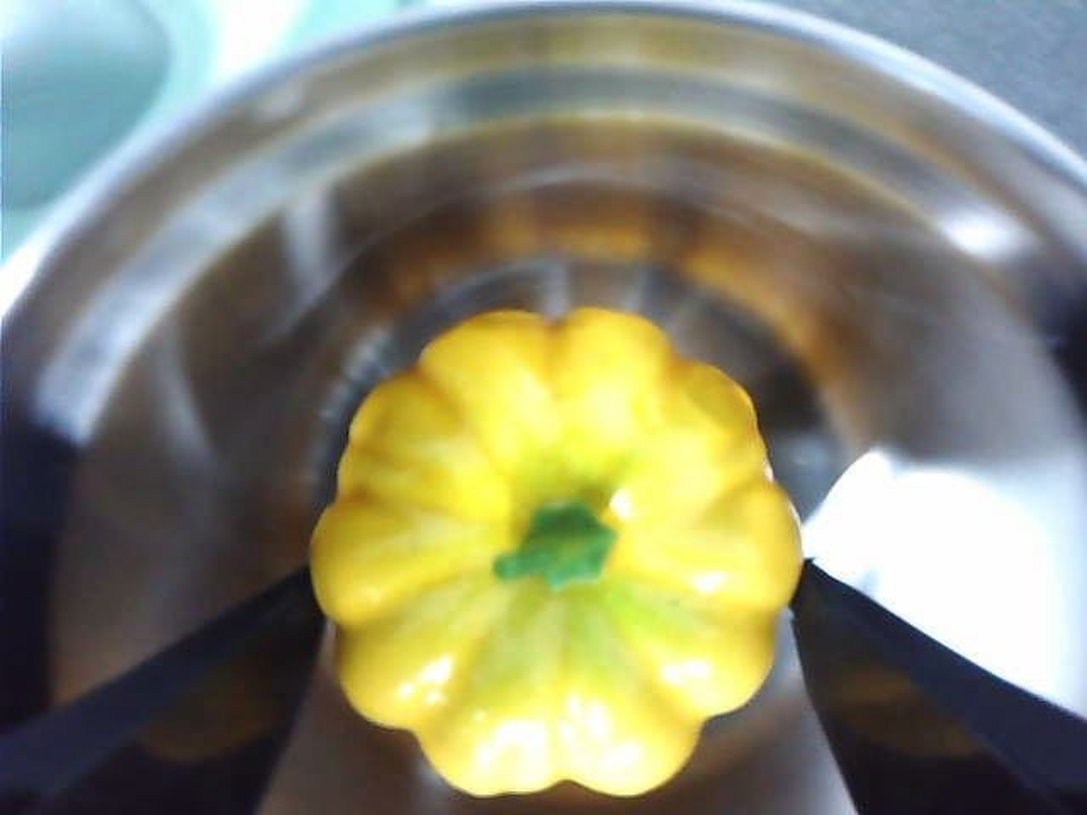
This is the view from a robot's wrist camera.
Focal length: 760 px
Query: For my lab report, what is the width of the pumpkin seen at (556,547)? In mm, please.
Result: approximately 65 mm
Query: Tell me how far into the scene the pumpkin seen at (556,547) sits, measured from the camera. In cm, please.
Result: approximately 9.7 cm
